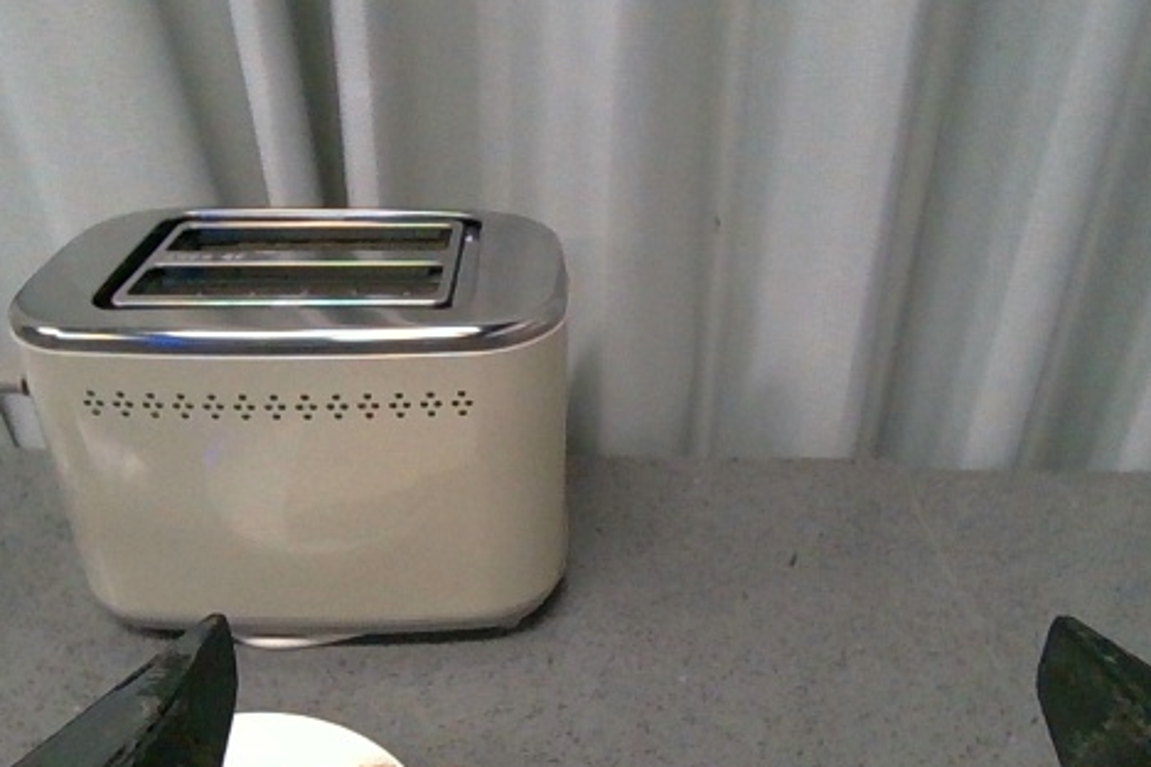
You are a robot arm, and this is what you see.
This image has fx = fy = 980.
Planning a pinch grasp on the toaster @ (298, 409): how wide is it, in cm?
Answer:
Approx. 23.7 cm
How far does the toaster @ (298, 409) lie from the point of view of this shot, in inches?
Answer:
Approx. 16.7 in
